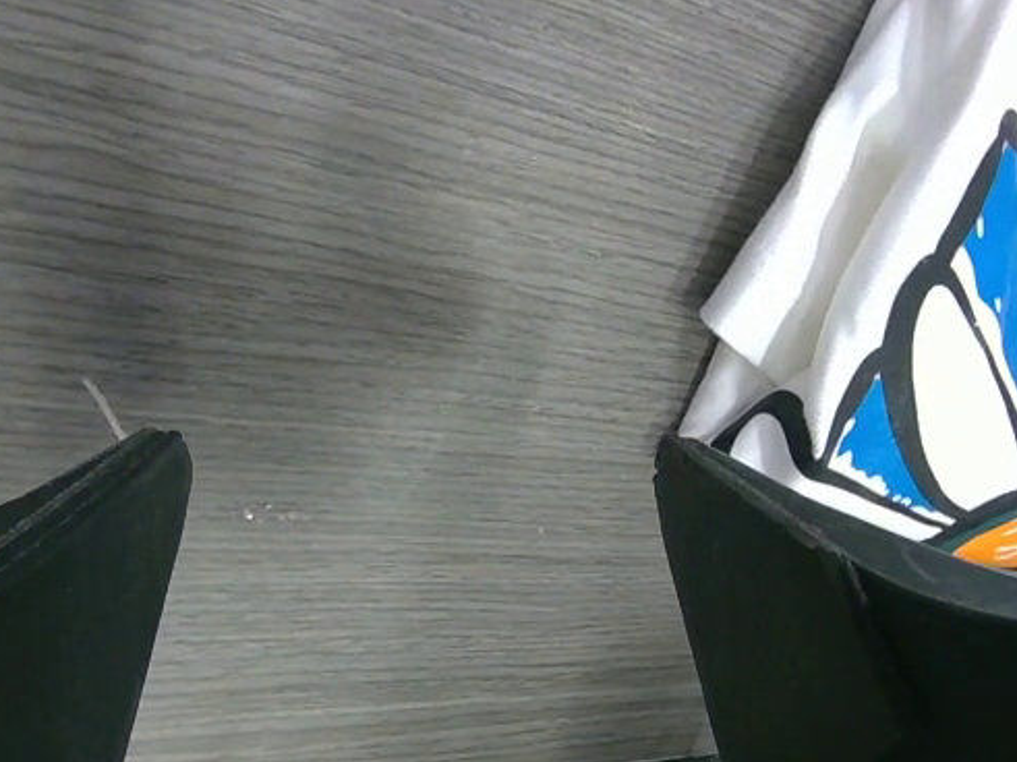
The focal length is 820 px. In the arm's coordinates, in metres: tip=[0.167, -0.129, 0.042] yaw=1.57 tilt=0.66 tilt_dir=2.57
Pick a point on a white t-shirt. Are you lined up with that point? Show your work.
White t-shirt: at (904, 317)
Going straight down, the gripper lands at: (366, 393)
Offset right in the picture ≈ 0.112 m
Offset up in the picture ≈ 0.015 m
Picture right, in the arm's axes = (cos(yaw), sin(yaw)) = (cos(1.57), sin(1.57)) = (0.001, 1.000)
Picture up, in the arm's axes = (-sin(yaw), cos(yaw)) = (-1.000, 0.001)
Move = offset right × picture right + offset up × picture up = 0.112 × (0.001, 1.000) + 0.015 × (-1.000, 0.001) = (-0.015, 0.112) m
Target = tip + move = (0.167, -0.129) + (-0.015, 0.112) = (0.152, -0.017) m
Length of the move = √((-0.015)² + 0.112²) = 0.113 m
Lined up (within 0.02 m)? 0.113 ≥ 0.02, so no
